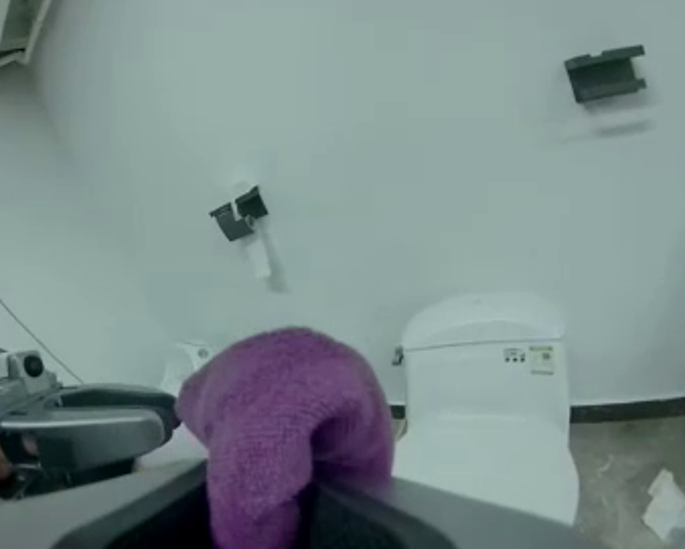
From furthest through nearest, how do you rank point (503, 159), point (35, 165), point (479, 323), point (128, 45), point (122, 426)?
point (35, 165)
point (128, 45)
point (503, 159)
point (479, 323)
point (122, 426)

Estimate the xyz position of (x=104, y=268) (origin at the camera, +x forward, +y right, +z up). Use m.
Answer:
(1.437, -1.377, 0.072)

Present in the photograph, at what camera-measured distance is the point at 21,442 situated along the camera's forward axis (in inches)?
3.50

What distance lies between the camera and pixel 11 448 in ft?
0.281

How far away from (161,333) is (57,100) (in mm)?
1587

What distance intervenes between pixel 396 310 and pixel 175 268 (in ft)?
3.581

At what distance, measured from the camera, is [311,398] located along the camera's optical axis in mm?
75

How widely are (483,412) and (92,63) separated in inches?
78.75

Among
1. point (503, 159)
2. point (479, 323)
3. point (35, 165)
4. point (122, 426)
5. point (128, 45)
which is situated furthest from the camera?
point (35, 165)

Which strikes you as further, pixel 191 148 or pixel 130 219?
pixel 130 219

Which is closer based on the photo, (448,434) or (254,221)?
(448,434)

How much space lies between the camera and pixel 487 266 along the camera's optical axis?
89.4 cm

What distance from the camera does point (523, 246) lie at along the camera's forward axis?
0.831 m

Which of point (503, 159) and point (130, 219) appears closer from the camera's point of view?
point (503, 159)

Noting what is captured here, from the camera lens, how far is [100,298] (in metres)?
1.387

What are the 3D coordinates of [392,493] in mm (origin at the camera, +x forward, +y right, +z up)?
(70, 16, -56)

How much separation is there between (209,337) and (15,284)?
1119 millimetres

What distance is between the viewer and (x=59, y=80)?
1074mm

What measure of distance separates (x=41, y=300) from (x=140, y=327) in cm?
61.9

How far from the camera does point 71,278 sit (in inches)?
49.60

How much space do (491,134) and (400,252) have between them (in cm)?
41.3

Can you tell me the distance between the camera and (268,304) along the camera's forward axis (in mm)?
1275

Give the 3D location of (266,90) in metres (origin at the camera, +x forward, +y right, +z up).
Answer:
(0.875, -0.208, 0.583)
